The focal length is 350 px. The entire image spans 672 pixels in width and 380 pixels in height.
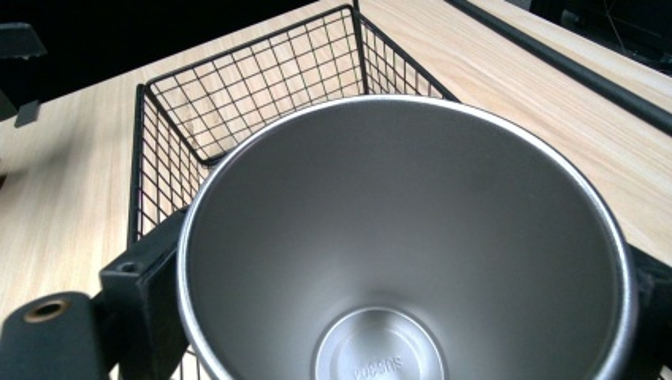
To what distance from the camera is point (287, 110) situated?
303mm

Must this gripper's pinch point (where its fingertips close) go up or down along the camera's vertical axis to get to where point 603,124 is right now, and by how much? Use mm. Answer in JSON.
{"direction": "up", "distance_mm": 50}

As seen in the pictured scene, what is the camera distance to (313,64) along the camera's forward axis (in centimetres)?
34.5

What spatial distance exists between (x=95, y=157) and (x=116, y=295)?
31.1 cm

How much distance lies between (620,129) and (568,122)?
0.097 ft

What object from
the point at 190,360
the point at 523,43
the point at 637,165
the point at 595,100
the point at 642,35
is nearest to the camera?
the point at 190,360

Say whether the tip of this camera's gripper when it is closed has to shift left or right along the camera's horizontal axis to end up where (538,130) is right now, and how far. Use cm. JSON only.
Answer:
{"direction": "right", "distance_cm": 13.0}

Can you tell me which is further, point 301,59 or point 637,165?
point 301,59

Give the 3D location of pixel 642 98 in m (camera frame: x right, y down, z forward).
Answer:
(0.210, -0.062, 0.234)

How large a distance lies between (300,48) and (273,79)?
58mm

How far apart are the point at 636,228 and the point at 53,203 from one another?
0.40m

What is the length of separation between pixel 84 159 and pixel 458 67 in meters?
0.35

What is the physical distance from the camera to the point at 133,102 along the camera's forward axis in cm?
36.4

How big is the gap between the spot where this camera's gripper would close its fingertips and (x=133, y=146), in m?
0.12

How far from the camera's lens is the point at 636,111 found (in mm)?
231

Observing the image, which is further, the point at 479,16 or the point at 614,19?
the point at 614,19

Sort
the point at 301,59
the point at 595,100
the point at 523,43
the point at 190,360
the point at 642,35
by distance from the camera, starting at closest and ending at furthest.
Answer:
the point at 190,360 < the point at 595,100 < the point at 523,43 < the point at 301,59 < the point at 642,35

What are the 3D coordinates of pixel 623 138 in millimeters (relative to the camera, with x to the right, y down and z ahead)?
(184, -33, 218)

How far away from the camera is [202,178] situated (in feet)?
0.88

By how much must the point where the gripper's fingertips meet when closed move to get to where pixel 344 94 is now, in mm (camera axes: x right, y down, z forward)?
(-1, -90, 189)

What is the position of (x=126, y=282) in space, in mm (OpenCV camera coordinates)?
(-37, 16, 60)

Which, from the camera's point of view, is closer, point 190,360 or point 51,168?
point 190,360

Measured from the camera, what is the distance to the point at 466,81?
0.928ft

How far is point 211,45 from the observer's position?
41.7 centimetres

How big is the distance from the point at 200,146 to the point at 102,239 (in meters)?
0.10

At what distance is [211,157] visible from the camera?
0.28 meters

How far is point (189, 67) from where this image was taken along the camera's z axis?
223 millimetres
